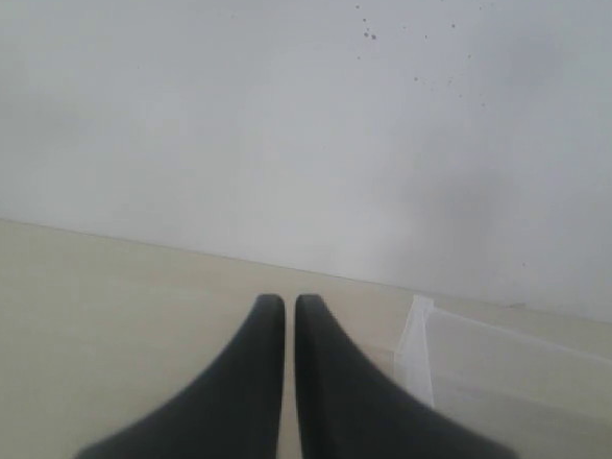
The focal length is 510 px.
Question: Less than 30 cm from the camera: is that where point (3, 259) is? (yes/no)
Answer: no

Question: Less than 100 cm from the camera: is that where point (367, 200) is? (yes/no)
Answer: yes

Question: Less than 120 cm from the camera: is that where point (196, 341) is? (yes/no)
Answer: yes

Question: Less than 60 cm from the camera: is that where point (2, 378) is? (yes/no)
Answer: yes

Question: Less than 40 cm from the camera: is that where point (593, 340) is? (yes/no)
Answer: no

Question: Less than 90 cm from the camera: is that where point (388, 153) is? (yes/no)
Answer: yes

